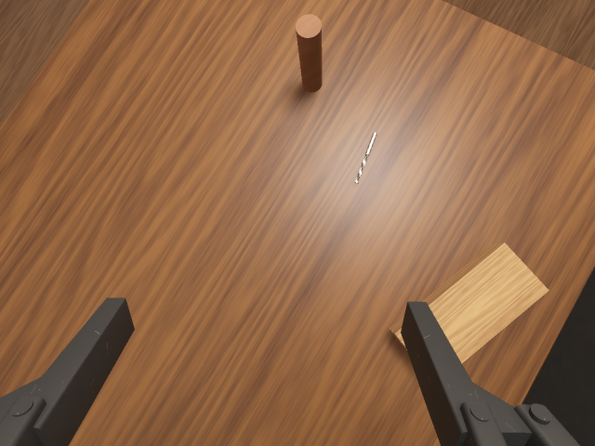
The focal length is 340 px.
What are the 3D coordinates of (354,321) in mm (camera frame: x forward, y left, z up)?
(319, -54, -93)

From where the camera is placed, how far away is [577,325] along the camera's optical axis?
2.233 ft

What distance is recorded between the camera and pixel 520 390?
0.30 m

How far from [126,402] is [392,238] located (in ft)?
0.98

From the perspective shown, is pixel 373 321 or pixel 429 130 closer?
pixel 373 321

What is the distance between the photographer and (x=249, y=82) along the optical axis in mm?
361

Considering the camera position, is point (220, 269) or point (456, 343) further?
point (220, 269)

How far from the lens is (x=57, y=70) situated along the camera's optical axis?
1.250 feet

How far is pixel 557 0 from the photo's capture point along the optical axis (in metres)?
1.12

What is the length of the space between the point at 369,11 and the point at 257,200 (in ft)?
0.77

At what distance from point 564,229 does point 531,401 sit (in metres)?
0.56

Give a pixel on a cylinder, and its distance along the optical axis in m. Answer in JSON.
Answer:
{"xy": [310, 51], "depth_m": 0.287}

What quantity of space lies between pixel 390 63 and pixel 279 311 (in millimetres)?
275

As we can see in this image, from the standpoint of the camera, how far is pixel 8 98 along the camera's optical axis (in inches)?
48.43

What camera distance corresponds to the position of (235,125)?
355mm

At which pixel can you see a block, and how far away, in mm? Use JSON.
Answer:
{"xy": [482, 299], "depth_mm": 288}

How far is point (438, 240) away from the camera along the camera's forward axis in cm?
32.3

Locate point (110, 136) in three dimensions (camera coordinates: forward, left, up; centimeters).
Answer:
(36.5, 20.1, 9.3)

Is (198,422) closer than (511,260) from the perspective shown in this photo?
No
